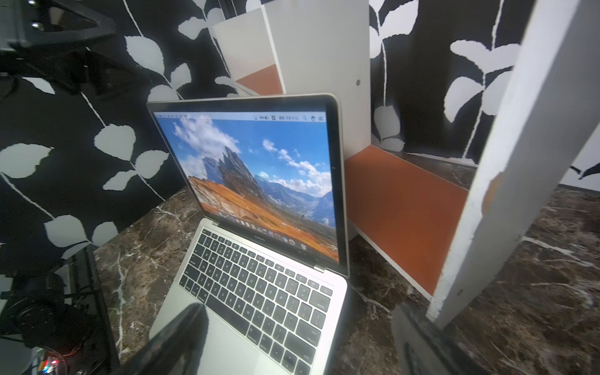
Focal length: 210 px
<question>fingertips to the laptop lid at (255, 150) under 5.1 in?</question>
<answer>no</answer>
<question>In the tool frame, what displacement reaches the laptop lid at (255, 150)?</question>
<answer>left by 1.8 in, then up by 1.0 in, then forward by 6.1 in</answer>
